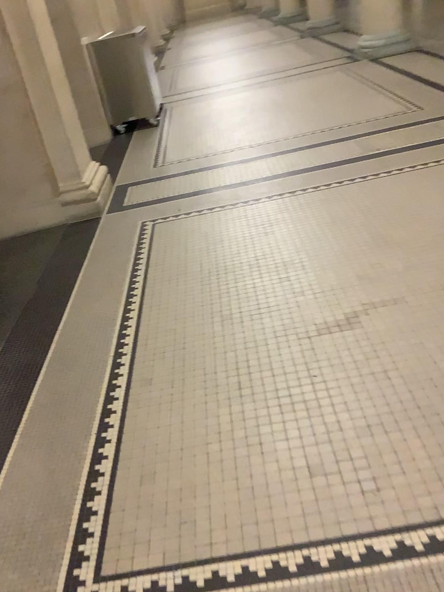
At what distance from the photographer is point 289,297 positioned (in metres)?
2.76

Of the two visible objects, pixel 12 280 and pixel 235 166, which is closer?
pixel 12 280

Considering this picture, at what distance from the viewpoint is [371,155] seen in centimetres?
438

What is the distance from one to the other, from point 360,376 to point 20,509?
122 centimetres

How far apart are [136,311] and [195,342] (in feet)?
1.59

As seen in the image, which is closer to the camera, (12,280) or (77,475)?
(77,475)

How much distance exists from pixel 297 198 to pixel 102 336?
1.76 metres

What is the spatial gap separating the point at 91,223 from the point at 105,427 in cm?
241

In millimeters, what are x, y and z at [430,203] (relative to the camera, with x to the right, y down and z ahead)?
(1182, -522, 3402)

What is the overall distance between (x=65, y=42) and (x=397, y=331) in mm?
3784

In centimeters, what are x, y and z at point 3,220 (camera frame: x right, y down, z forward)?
(-157, -54, 427)

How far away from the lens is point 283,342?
95.9 inches

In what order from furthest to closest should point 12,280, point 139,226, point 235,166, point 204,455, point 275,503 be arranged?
point 235,166 → point 139,226 → point 12,280 → point 204,455 → point 275,503

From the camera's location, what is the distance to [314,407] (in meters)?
2.05

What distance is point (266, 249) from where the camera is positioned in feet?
10.8

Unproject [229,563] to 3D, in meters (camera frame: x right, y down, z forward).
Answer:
(0.02, 0.69, 1.56)

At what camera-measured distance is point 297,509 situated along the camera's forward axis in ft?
5.49

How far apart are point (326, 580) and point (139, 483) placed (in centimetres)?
66

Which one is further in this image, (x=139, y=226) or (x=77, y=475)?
(x=139, y=226)

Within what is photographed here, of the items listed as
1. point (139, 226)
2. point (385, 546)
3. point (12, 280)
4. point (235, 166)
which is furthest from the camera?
point (235, 166)

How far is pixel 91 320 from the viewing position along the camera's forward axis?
2.93 metres

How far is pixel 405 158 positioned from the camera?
4180 mm

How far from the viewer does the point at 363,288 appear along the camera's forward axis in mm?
2695
